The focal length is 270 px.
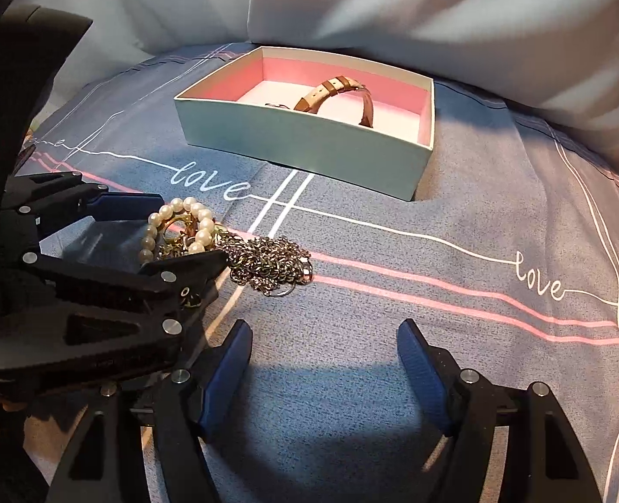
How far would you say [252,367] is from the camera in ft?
0.364

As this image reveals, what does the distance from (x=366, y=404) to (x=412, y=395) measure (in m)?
0.022

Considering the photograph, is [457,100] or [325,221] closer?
[325,221]

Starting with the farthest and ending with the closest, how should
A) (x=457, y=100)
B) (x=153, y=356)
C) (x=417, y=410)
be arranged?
(x=457, y=100) > (x=417, y=410) > (x=153, y=356)

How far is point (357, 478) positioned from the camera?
0.078 meters

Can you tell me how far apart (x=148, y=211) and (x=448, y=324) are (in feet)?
0.636

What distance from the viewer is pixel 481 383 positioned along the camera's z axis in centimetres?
6.4

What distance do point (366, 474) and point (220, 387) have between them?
0.070 m

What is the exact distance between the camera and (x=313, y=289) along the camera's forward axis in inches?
5.35

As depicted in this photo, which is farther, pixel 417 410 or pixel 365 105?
pixel 365 105

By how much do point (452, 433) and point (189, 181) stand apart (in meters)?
0.207

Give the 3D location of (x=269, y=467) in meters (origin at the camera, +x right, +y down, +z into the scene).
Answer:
(-0.018, 0.088, 0.082)

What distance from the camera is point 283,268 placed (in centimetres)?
14.2

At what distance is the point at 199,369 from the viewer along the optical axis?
78 millimetres

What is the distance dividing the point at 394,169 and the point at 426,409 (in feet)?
0.458

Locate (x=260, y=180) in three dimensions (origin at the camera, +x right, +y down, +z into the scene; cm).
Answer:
(-3.6, -5.2, 18.6)

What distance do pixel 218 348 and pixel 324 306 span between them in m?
0.058

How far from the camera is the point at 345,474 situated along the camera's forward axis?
80 millimetres

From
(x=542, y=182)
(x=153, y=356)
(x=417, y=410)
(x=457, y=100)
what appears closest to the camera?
(x=153, y=356)

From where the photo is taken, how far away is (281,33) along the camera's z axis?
1.040 feet

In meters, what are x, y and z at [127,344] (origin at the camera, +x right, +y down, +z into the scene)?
(-0.056, 0.028, 0.064)

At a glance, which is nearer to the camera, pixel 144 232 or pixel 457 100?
pixel 144 232

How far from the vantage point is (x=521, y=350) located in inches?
4.18
